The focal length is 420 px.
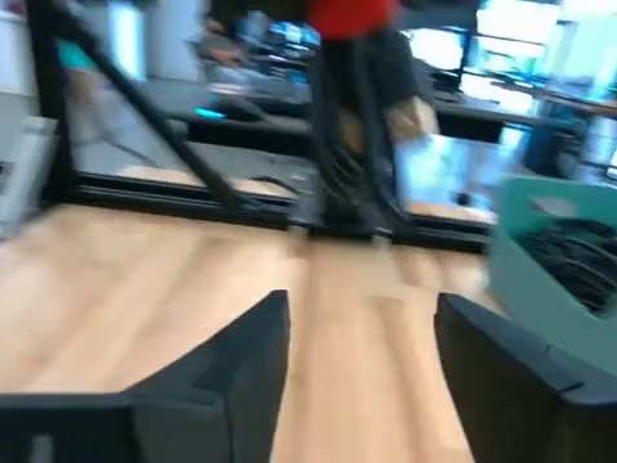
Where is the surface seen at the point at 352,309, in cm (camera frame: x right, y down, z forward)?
(4.2, 7.3, 39.3)

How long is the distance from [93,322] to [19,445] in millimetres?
339

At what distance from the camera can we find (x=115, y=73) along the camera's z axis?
1.548 ft

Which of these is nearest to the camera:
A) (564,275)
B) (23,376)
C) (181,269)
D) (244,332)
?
(244,332)

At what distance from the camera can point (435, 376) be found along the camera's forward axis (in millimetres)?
322

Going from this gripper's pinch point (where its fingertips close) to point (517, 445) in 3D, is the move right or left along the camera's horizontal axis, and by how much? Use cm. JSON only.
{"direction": "right", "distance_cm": 1.9}

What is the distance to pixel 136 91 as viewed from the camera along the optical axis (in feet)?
1.58

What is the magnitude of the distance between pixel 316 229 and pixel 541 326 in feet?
0.87

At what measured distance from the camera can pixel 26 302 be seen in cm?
35.2

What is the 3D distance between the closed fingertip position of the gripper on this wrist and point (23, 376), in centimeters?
28.2

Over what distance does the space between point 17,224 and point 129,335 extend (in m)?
0.24

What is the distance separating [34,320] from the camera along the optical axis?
1.097 ft

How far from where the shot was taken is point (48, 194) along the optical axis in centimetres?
52.0

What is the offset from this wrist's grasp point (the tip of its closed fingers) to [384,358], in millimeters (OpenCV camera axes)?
(47, 83, 228)

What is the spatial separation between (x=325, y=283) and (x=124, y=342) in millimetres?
192

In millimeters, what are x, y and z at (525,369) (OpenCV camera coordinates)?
(35, 22, 65)

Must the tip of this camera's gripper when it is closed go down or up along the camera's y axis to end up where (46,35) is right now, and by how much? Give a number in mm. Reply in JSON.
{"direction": "up", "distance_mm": 227}

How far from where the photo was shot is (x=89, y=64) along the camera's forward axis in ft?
1.62

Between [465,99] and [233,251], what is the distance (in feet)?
2.24

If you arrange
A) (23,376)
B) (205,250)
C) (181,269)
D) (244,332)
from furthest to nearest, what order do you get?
(205,250) > (181,269) > (23,376) > (244,332)

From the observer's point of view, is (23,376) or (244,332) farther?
(23,376)

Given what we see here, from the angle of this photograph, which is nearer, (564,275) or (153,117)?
(564,275)

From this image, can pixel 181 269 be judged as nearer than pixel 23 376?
No

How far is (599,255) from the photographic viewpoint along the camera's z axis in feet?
1.24

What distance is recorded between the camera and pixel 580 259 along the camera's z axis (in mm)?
387

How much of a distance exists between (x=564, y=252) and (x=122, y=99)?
50.3cm

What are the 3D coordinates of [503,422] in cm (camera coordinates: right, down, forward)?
(3.4, 3.4, 7.2)
